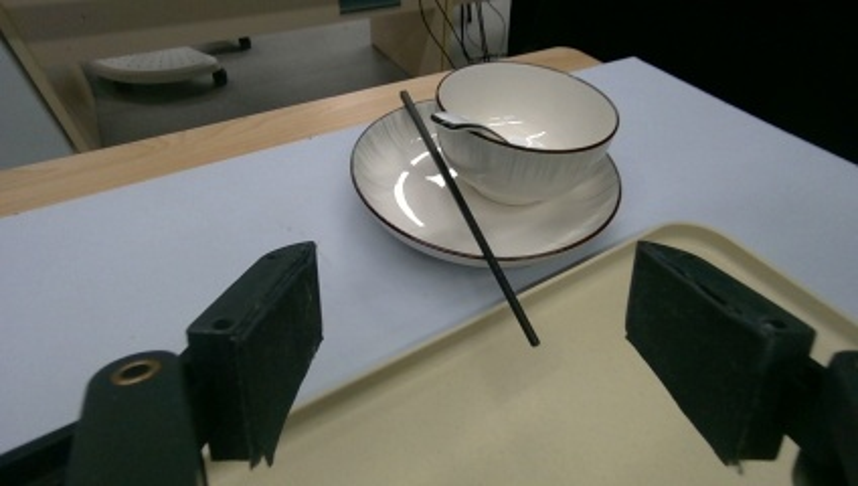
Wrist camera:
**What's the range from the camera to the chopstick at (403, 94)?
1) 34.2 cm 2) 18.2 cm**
1)

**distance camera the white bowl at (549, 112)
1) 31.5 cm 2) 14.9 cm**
1)

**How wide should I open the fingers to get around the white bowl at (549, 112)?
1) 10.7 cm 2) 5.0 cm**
1)

